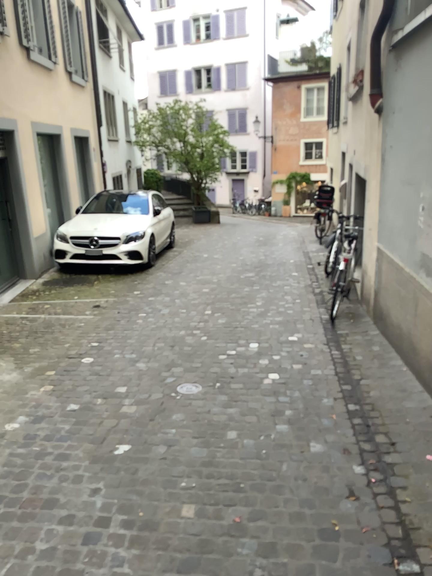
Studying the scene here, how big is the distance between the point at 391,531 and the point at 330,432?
0.85 metres

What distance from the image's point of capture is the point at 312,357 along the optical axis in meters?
4.11

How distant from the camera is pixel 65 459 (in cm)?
269

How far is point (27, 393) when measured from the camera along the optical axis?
3.57 metres

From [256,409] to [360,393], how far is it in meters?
0.78

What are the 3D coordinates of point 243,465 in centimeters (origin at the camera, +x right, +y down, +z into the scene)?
(15, 102, 259)

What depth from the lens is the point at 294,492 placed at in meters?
2.36

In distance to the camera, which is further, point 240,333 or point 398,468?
point 240,333

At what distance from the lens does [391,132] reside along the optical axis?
13.7ft

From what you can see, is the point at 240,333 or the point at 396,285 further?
the point at 240,333

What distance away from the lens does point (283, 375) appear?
12.4ft

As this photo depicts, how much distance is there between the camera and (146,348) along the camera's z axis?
448 cm

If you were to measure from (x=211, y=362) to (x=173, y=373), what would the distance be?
0.39 meters

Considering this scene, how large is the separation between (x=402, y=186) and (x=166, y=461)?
2933mm

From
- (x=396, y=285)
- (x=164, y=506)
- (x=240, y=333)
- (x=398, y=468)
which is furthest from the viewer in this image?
(x=240, y=333)

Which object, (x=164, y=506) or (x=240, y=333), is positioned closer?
(x=164, y=506)

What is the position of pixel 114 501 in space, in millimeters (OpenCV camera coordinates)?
(-495, 1087, 2318)

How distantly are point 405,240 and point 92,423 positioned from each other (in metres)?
2.87

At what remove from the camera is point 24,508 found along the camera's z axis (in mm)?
2281

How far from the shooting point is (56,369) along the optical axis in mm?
4035

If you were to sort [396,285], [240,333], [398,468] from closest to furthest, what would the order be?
[398,468]
[396,285]
[240,333]

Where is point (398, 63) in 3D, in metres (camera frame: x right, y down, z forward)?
(1.52, -1.82, 3.90)

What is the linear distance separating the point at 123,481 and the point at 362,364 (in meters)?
2.25
